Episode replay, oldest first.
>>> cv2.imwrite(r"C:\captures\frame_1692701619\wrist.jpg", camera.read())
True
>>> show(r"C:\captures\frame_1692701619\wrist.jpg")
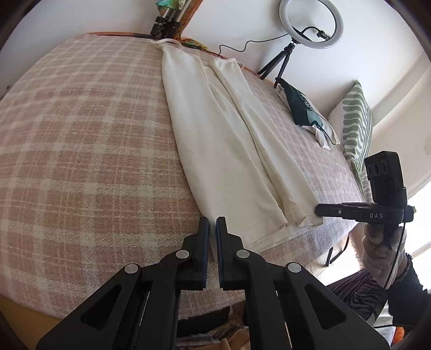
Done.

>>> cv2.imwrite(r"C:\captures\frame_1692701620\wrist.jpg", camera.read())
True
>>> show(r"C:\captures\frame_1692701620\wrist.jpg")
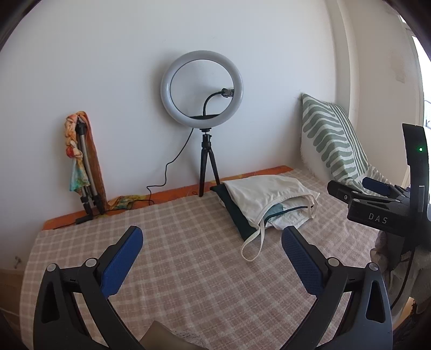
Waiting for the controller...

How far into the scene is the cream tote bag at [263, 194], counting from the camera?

17.5in

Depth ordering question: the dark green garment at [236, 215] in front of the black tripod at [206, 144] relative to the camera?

yes

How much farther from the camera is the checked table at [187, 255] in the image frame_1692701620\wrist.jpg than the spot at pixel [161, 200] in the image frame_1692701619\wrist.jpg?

8.0in

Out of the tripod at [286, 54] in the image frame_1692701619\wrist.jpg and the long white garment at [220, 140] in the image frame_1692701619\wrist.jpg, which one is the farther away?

the tripod

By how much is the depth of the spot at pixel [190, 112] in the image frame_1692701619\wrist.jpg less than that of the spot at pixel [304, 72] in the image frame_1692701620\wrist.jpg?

18.1in

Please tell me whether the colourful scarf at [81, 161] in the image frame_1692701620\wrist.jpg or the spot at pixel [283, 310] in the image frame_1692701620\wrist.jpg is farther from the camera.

the colourful scarf at [81, 161] in the image frame_1692701620\wrist.jpg

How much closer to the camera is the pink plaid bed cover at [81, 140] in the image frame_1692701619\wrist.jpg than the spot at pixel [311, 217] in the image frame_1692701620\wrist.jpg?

12.2in

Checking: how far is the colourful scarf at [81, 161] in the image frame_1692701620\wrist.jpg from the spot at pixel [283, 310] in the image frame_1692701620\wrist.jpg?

23.4in

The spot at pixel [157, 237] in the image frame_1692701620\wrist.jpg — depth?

15.1in

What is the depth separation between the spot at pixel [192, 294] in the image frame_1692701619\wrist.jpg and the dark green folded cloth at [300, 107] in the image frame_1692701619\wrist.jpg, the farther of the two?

12.3in

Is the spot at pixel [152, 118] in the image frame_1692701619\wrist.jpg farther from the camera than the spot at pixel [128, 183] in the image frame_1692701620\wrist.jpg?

no

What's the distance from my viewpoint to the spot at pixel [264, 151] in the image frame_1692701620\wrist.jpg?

29.3in

